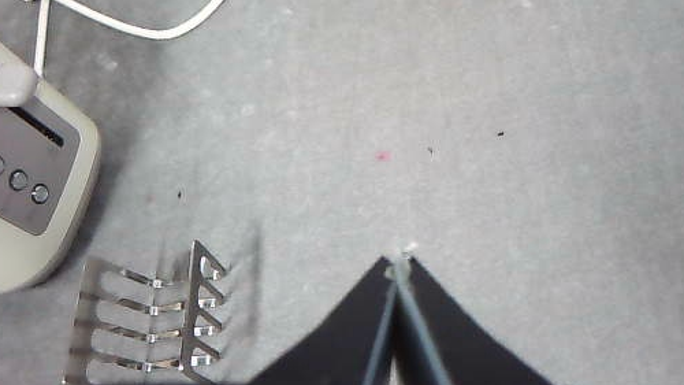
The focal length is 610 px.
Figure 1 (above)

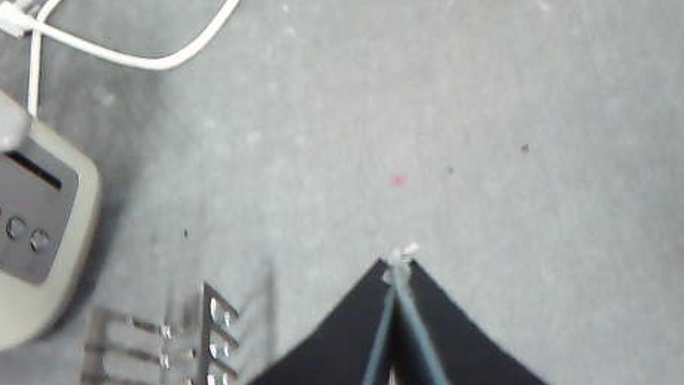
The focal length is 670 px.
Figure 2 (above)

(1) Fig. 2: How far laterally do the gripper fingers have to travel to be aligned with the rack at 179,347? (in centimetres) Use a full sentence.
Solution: The left/right displacement of the rack at 179,347 relative to the tool tip is 14.7 cm to the left.
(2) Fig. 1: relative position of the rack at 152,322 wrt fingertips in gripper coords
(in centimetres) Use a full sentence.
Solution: In the end effector's own frame, reaching the rack at 152,322 takes a move of 17.5 cm to the left, 19.3 cm down and 23.9 cm forward.
